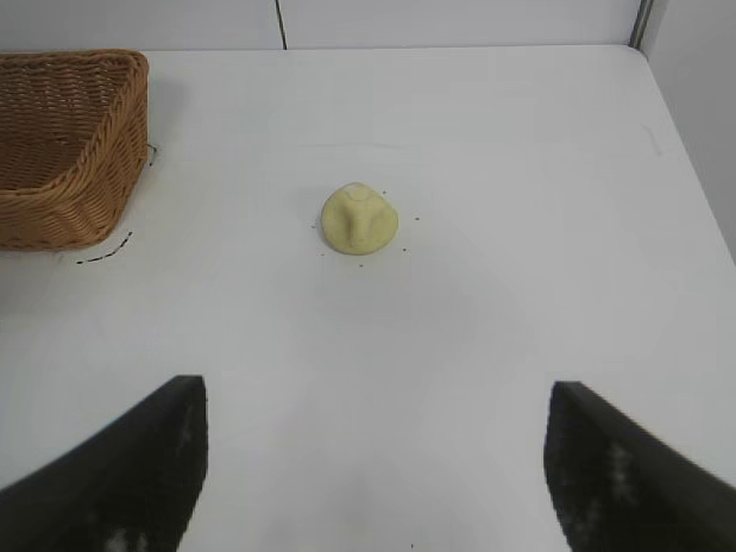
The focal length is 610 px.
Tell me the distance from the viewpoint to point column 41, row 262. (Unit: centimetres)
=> It's about 49.6 centimetres away.
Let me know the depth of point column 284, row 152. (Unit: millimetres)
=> Estimated at 573 millimetres.
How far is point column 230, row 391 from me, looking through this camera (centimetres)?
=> Depth: 41.0 centimetres.
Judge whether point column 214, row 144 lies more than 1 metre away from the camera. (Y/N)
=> N
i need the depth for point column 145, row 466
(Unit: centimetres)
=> 9.3 centimetres from the camera.
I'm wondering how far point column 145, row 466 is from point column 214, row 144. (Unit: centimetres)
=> Somewhere around 52.8 centimetres.
